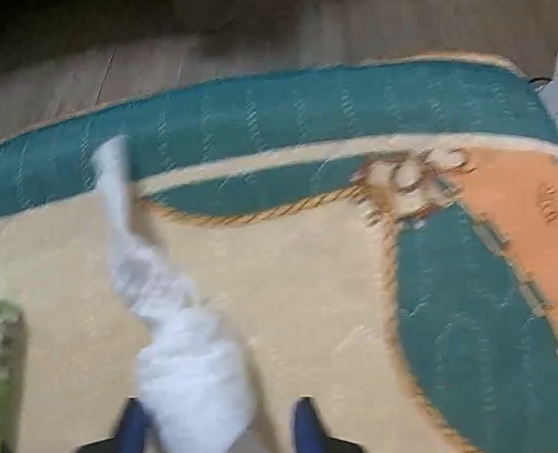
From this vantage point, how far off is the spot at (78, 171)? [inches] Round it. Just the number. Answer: 7
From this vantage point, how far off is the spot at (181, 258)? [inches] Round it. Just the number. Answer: 6
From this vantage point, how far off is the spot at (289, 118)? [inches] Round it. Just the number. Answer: 7
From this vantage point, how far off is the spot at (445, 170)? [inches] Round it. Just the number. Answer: 6
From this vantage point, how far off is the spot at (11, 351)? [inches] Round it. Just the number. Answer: 6
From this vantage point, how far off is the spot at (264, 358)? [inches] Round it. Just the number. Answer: 5
